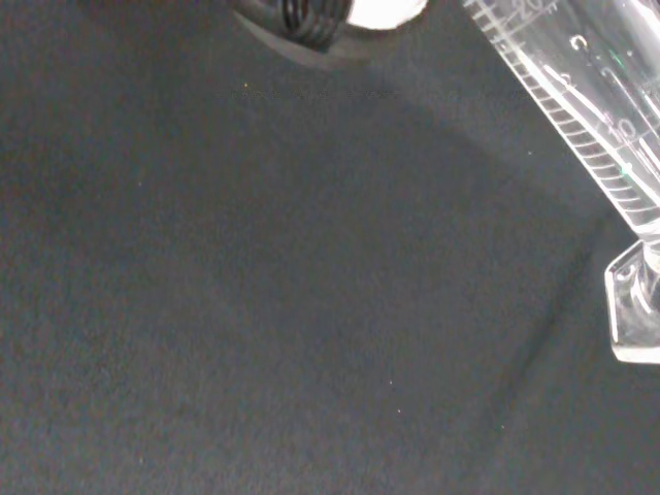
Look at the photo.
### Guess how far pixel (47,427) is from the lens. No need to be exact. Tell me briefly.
Roughly 245 mm.

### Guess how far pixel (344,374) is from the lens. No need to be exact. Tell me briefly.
Roughly 267 mm.

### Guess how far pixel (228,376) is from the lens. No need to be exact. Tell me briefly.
Roughly 258 mm.

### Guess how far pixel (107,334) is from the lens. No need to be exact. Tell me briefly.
Roughly 248 mm.

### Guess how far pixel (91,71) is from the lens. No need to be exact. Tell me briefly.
Roughly 246 mm.

